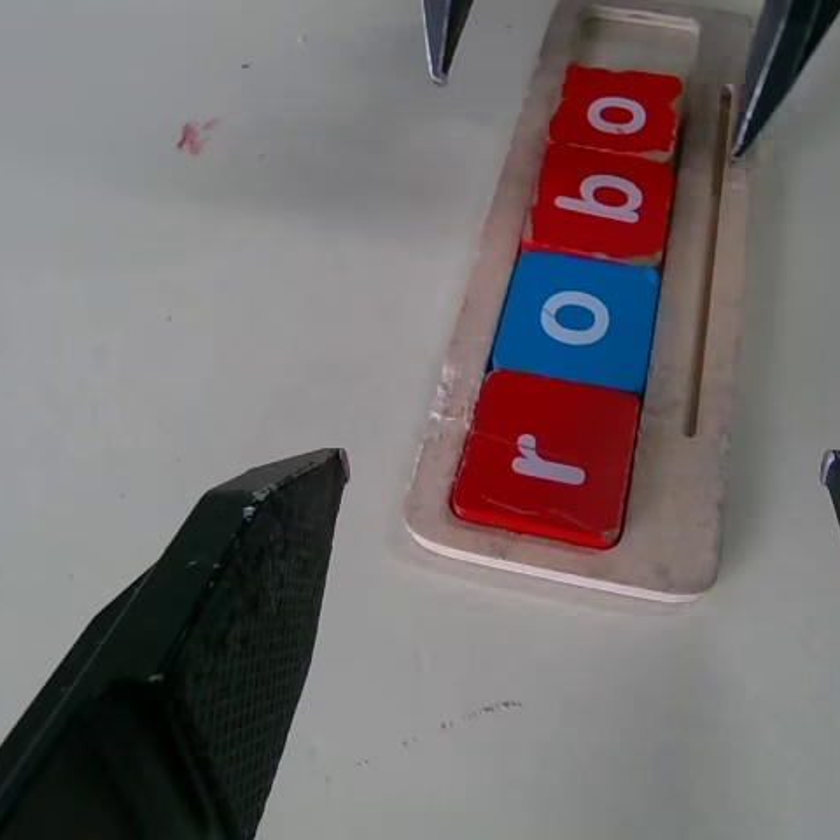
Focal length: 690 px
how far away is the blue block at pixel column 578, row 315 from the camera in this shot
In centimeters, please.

14.1 centimeters

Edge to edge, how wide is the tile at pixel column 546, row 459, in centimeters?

3.0 centimeters

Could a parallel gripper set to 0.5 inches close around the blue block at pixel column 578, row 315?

no

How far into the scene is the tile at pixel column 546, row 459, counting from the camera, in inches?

5.0 inches

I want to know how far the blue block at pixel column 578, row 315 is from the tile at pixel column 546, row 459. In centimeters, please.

3.2 centimeters

